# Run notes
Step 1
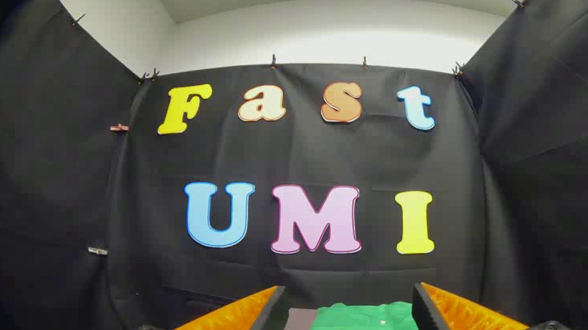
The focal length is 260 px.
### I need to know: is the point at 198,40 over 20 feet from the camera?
no

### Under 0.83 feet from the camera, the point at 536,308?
no

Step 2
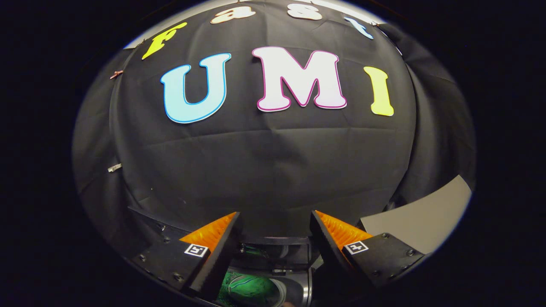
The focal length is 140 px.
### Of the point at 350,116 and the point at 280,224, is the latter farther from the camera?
yes

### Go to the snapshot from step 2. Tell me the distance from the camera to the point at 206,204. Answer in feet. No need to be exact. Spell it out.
two feet

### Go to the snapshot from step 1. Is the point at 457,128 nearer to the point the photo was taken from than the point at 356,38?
yes

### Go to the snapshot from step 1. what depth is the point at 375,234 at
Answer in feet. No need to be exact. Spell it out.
three feet

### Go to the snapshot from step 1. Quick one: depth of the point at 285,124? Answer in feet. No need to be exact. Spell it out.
four feet

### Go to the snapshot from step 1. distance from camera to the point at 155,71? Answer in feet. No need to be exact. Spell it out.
five feet

